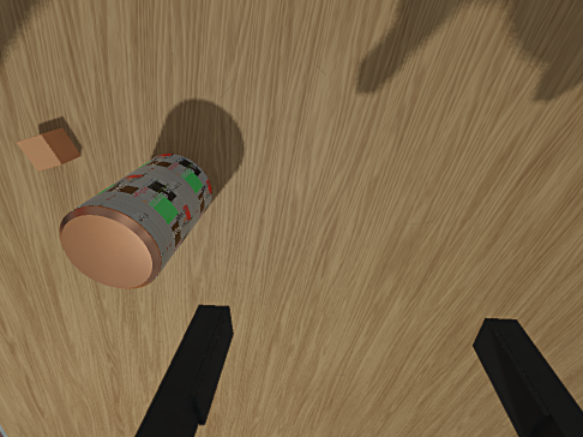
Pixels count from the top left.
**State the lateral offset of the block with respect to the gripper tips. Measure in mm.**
247 millimetres to the left.

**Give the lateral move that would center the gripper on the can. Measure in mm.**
131 millimetres to the left.

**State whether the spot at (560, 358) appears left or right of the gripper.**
Right.

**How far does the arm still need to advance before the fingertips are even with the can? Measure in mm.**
~76 millimetres.

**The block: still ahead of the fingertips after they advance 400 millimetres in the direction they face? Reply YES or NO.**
NO.

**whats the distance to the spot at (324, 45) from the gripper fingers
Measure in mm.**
~218 millimetres.

